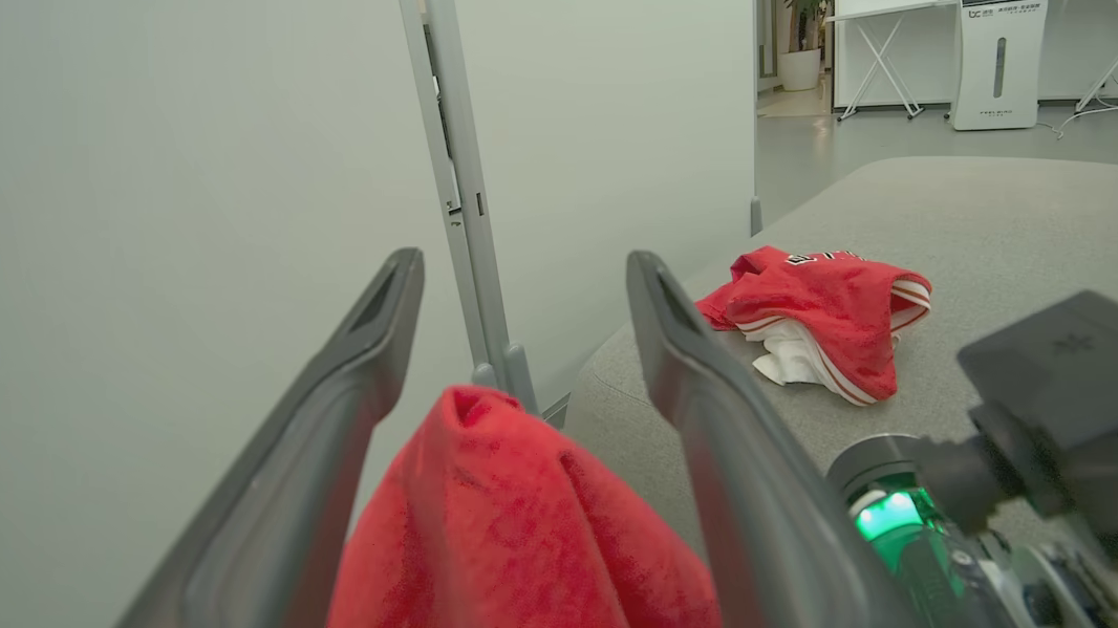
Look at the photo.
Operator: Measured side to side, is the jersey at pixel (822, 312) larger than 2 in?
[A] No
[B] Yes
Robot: B
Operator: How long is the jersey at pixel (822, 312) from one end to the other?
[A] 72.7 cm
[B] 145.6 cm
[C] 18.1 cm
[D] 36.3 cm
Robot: C
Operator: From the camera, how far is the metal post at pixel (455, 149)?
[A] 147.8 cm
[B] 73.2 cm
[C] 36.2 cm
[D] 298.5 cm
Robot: B
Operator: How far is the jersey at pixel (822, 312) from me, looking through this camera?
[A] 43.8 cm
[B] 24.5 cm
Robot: A
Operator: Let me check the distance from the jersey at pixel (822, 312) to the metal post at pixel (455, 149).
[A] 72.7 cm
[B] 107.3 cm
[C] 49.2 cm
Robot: C
